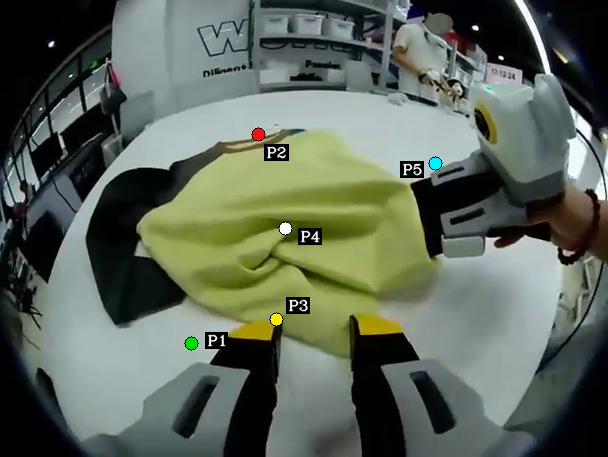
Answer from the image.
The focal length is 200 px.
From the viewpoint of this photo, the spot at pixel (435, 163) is 31.0 cm away.
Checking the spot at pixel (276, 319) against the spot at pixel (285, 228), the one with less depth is the spot at pixel (276, 319).
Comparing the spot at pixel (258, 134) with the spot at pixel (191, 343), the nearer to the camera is the spot at pixel (191, 343).
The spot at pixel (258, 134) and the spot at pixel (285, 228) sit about 28.8 cm from each other.
